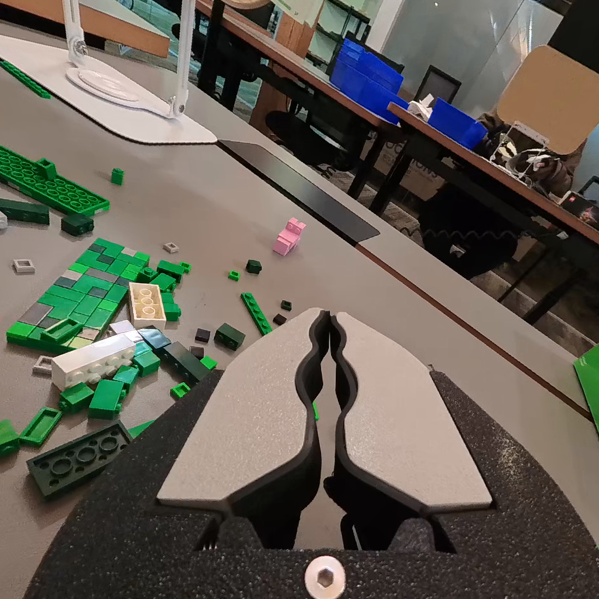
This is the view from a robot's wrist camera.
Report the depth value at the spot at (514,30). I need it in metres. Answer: 3.142
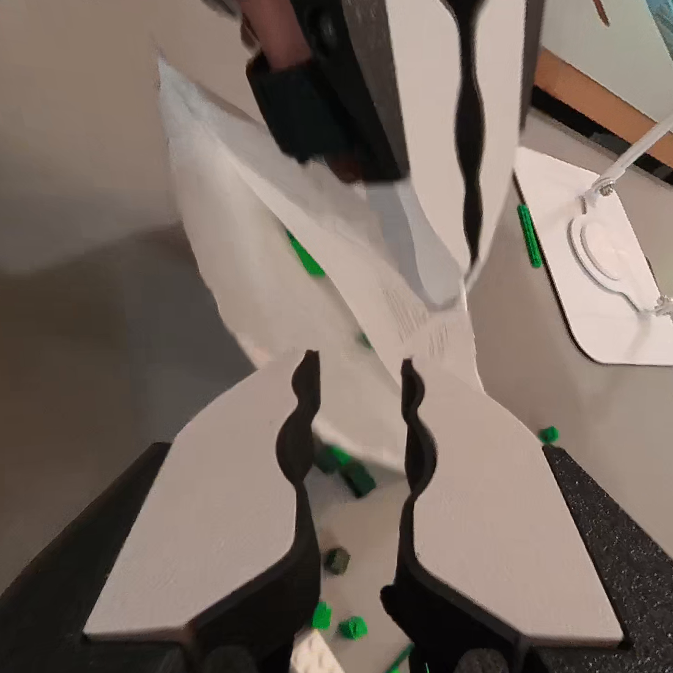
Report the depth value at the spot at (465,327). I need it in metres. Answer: 0.169
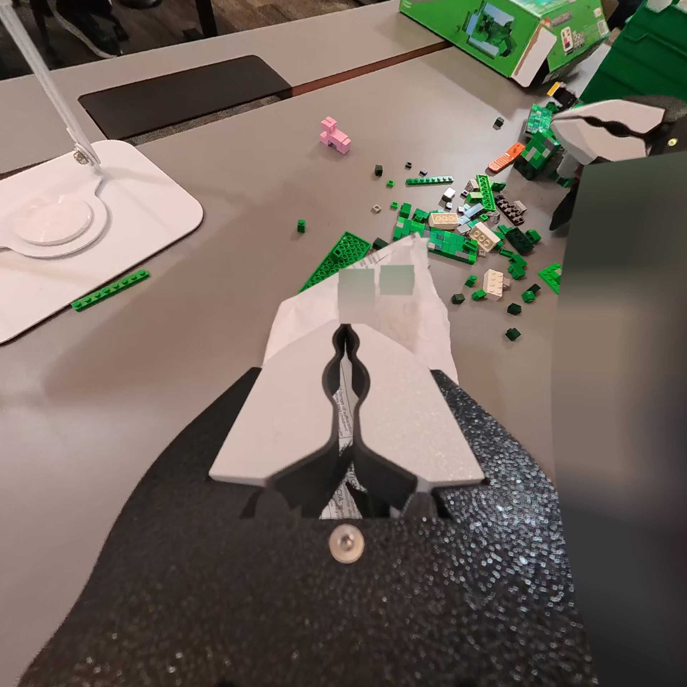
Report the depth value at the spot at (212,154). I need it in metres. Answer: 0.346
